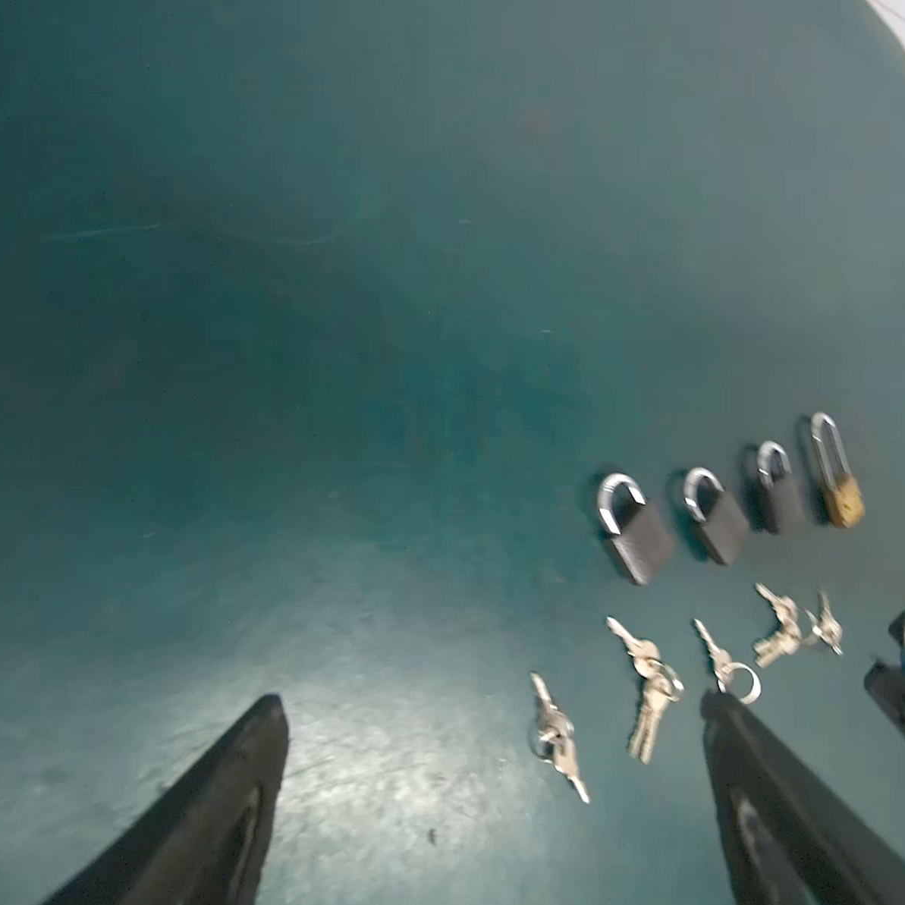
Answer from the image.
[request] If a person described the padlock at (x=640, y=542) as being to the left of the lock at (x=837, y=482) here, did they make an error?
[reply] No
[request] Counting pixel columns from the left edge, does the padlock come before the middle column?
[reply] No
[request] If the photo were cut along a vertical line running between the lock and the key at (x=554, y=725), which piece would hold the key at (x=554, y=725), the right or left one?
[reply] Left
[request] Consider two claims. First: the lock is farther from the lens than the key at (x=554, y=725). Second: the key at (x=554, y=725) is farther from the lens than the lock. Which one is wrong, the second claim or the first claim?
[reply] The second claim
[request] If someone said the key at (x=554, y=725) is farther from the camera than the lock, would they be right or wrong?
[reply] Wrong
